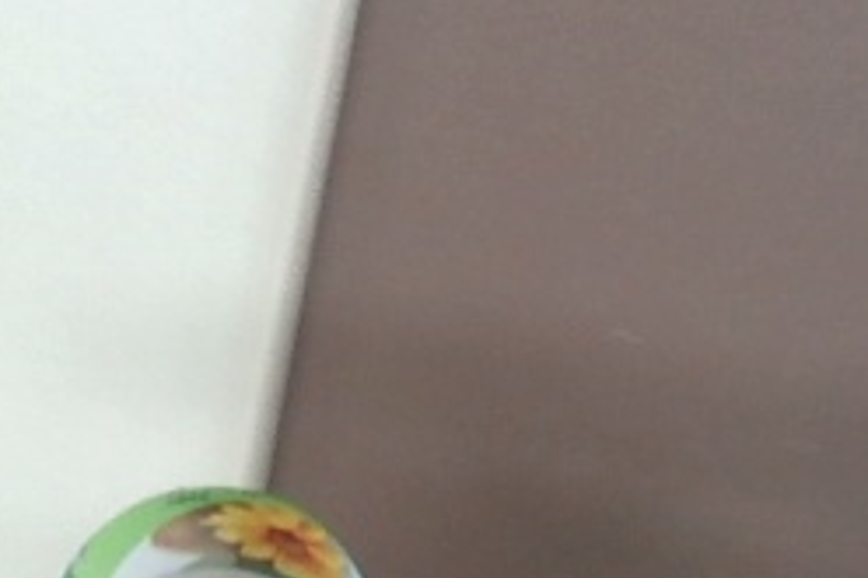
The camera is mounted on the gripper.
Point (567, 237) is 0.0 inches above the work surface.
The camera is 16.3 inches above the work surface.
